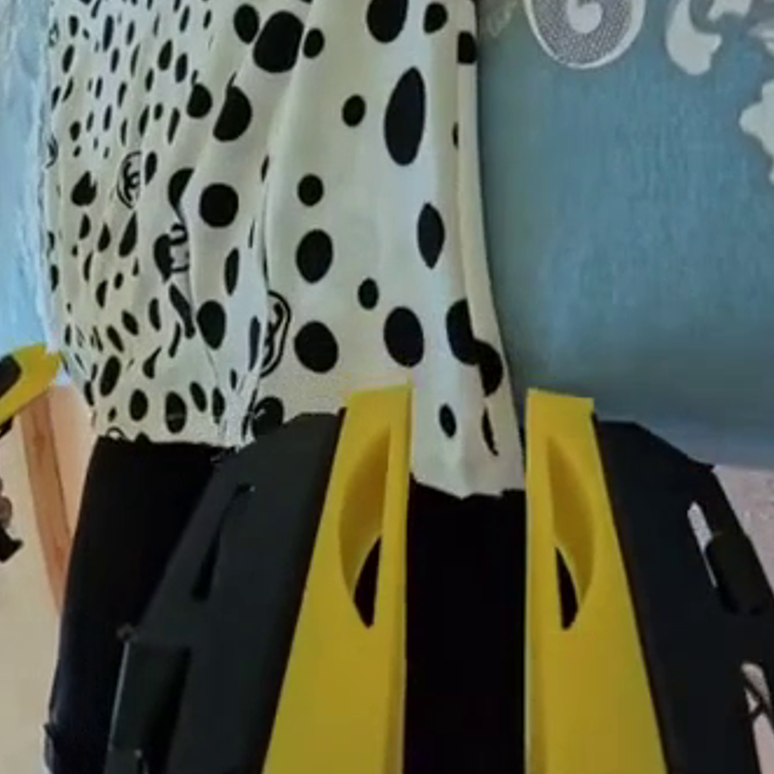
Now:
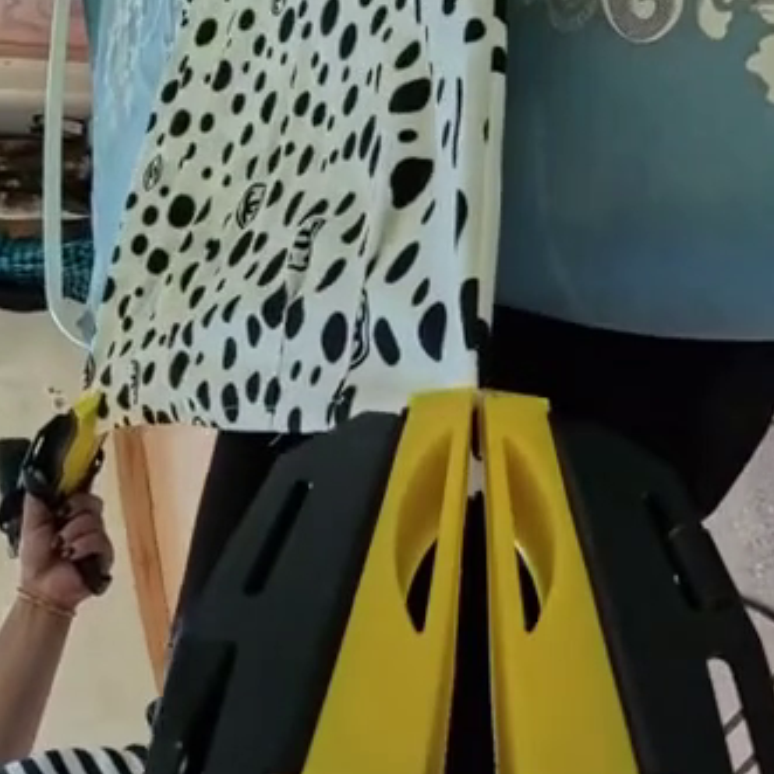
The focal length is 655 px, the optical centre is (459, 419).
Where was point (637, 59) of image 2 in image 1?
[571, 91]
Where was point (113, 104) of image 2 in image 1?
out of view
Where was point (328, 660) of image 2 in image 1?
on the gripper
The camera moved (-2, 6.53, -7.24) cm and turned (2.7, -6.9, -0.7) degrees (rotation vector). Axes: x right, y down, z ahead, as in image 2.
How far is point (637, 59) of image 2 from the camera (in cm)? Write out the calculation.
Same point in image 1: (571, 91)
Lens distortion: too large to triangulate
Depth ≈ 24.5 cm
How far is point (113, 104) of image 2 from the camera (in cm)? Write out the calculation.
Same point in image 1: out of view, so can't triangulate
Depth ≈ 100.3 cm
